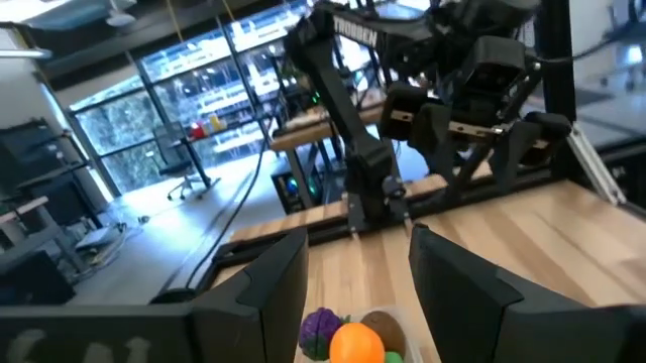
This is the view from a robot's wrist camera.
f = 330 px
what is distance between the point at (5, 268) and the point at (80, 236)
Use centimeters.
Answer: 125.8
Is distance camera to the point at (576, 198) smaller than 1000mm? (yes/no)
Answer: Yes
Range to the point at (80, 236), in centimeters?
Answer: 374.1
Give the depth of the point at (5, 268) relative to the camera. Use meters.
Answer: 2.531
